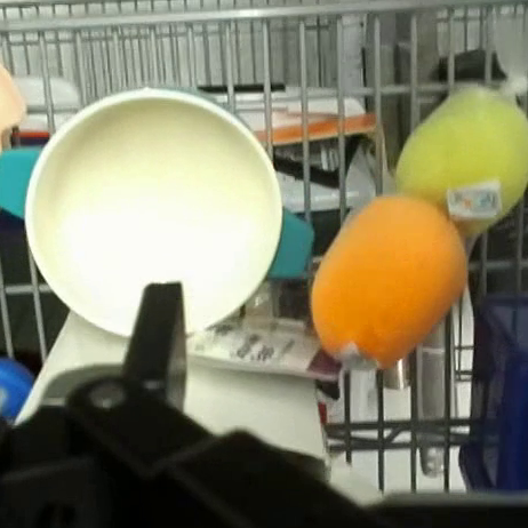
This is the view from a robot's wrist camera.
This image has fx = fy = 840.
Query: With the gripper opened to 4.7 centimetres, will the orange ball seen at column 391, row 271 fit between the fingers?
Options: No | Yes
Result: No
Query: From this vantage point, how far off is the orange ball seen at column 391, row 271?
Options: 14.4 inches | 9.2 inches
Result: 14.4 inches
